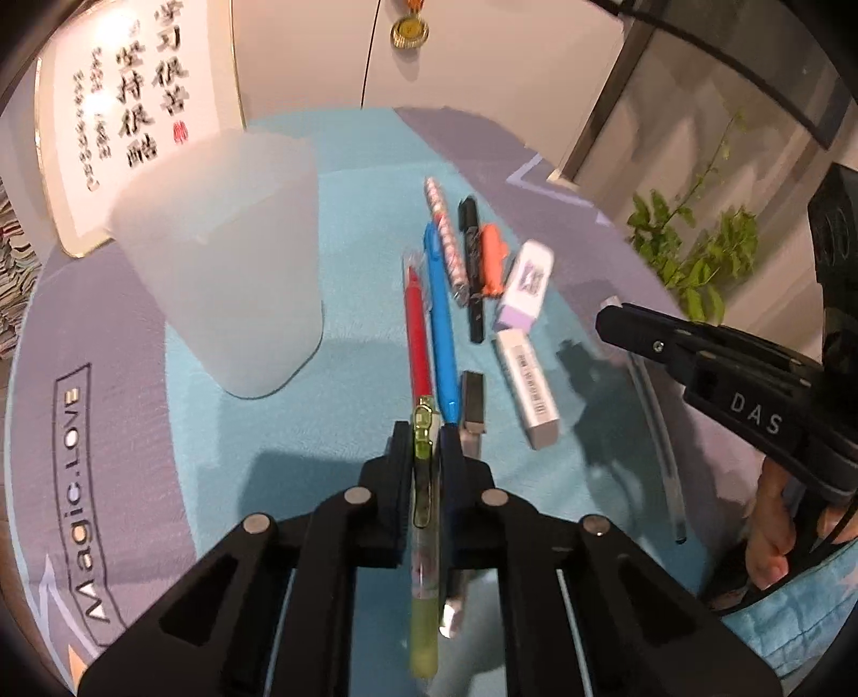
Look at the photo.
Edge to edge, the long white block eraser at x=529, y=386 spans 19 mm.
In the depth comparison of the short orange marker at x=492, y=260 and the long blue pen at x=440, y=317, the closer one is the long blue pen.
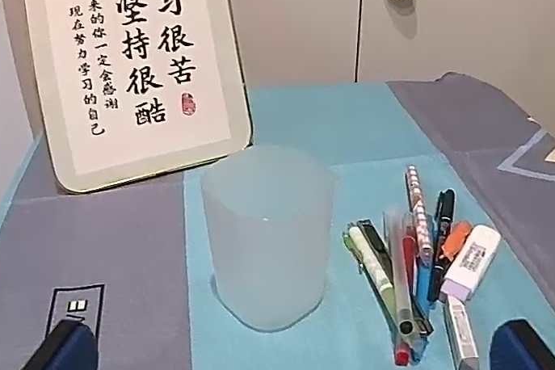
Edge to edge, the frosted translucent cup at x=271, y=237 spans 71 mm.
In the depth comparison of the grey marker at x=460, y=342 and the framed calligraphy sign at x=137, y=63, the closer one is the grey marker.
